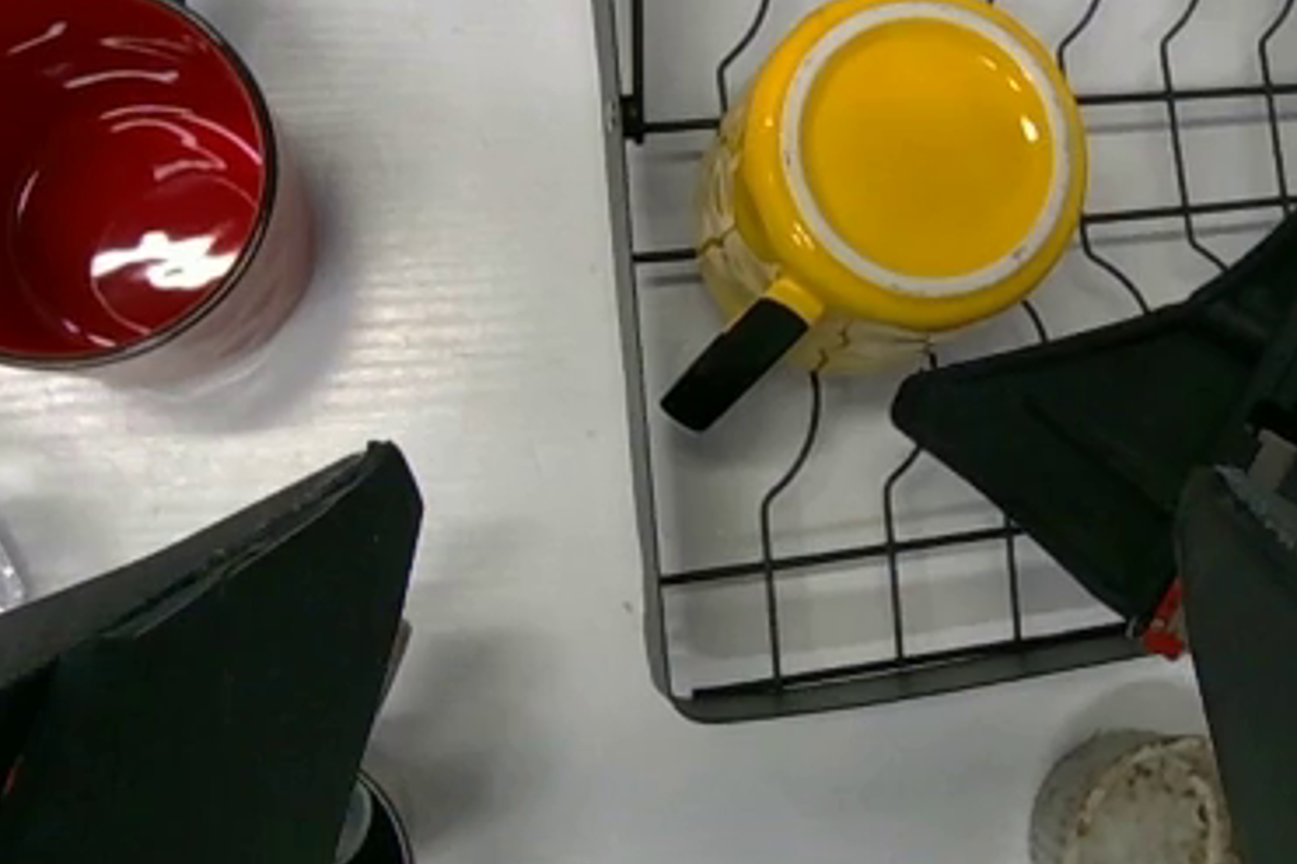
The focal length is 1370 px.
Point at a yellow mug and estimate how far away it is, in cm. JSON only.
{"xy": [896, 176], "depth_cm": 31.3}
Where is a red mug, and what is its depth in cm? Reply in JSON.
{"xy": [64, 180], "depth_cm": 36.8}
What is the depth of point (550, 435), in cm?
39.7
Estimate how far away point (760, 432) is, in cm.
41.1
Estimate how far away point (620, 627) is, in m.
0.395
